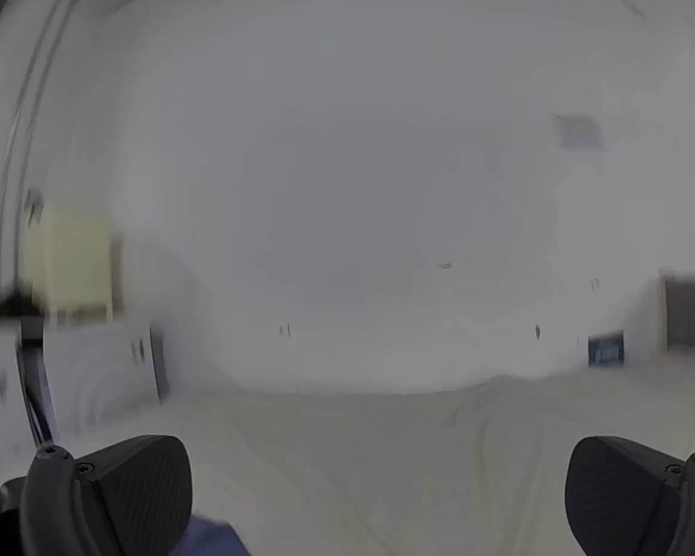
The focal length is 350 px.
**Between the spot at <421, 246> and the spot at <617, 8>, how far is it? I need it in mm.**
About 1659 mm

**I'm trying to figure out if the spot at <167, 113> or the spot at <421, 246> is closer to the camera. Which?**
The spot at <421, 246>

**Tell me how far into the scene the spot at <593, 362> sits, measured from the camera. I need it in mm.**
About 1114 mm

